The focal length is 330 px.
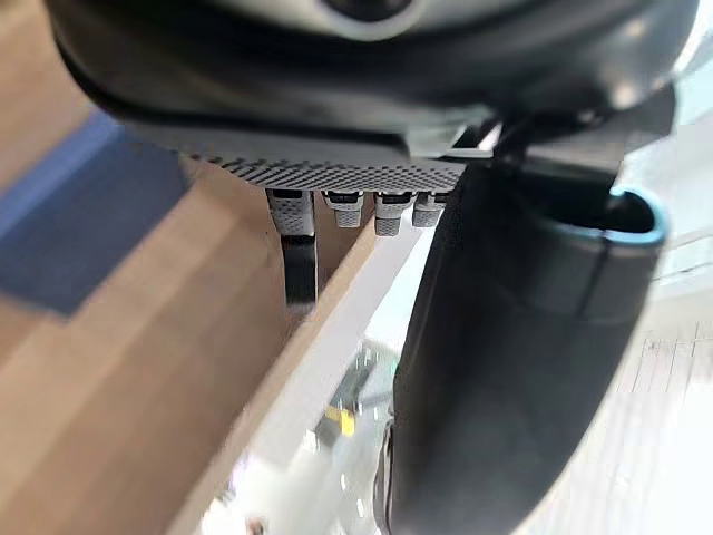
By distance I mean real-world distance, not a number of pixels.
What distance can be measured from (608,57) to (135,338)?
0.528 m

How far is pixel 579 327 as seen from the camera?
1.85 inches

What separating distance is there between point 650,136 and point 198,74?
59mm

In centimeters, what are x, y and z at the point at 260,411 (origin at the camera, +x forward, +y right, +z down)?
(25.4, -8.5, 9.8)

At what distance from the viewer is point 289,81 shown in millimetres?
43

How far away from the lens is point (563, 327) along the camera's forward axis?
0.155ft

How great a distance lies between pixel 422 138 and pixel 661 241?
1.37 inches

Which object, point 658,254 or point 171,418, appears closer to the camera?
point 658,254

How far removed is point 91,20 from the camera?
0.041 meters

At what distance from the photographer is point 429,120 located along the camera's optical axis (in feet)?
0.152

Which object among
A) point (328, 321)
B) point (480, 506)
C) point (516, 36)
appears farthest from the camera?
point (328, 321)

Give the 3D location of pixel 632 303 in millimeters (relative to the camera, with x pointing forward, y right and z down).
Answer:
(46, 36, 3)

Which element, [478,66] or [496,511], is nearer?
[478,66]

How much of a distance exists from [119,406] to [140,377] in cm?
3.7

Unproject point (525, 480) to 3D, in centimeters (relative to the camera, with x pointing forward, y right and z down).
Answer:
(5.8, 2.7, 3.4)

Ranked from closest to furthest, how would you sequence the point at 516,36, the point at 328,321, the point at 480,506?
the point at 516,36
the point at 480,506
the point at 328,321

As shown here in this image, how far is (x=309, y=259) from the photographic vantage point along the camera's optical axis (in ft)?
0.511

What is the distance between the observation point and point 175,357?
41.9 centimetres

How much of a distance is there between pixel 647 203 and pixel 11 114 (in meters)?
0.526

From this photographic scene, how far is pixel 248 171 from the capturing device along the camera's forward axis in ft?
0.240

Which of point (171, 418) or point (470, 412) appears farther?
point (171, 418)

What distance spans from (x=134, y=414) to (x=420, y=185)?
46.0cm

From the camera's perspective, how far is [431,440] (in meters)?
0.059
